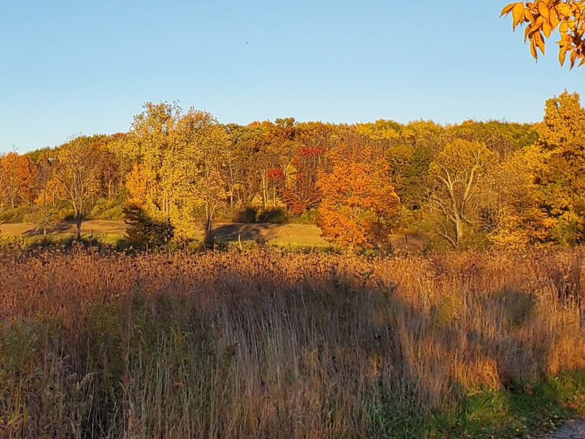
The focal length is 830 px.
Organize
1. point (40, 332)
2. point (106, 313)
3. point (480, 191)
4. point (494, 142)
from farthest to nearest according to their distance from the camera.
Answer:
point (494, 142), point (480, 191), point (106, 313), point (40, 332)

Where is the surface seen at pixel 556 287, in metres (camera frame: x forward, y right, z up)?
(16.83, 4.88, -1.23)

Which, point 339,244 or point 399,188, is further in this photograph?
point 399,188

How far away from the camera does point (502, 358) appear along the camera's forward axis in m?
11.7

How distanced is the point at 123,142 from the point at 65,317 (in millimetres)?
58658

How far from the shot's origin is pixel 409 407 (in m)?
9.36

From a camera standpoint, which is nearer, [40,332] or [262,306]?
[40,332]

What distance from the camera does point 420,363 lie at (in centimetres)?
1008

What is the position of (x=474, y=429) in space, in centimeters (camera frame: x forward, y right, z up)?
(966, 191, -225)

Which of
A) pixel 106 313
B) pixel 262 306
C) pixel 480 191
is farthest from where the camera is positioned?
pixel 480 191

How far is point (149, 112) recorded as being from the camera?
203 ft

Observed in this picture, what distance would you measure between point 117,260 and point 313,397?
4.60m

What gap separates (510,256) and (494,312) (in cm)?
651

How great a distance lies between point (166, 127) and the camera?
62.0 metres

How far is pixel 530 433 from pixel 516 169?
4647 centimetres

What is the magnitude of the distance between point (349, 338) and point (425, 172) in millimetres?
69771

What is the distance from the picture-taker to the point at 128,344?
704 centimetres

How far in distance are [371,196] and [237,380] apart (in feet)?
173

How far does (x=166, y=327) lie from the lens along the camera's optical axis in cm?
799

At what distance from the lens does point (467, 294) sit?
44.9 feet

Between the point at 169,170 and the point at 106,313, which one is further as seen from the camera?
the point at 169,170

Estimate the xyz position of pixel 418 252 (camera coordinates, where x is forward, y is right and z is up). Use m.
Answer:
(21.39, 2.99, -0.76)

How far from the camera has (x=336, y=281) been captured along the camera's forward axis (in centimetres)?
1237
